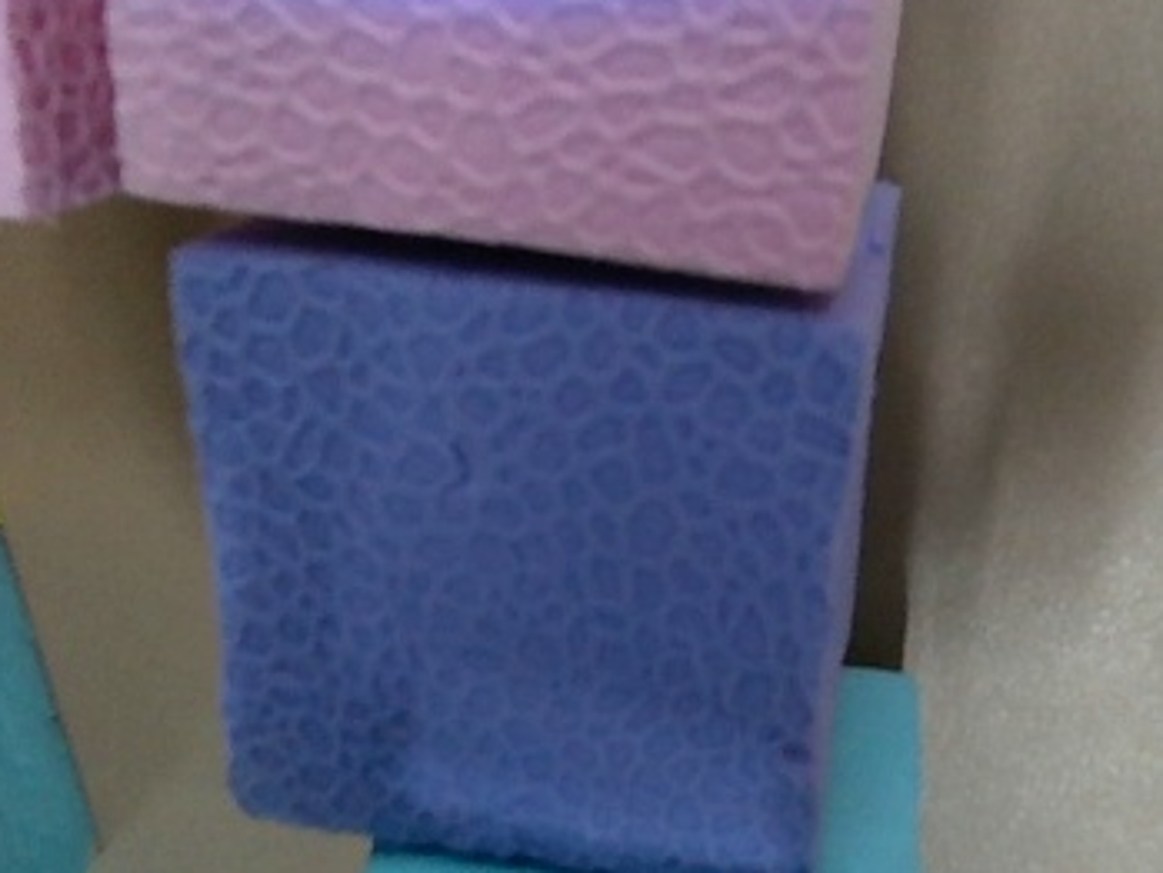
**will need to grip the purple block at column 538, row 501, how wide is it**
about 5.8 cm

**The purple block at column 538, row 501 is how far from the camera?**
about 11.1 cm

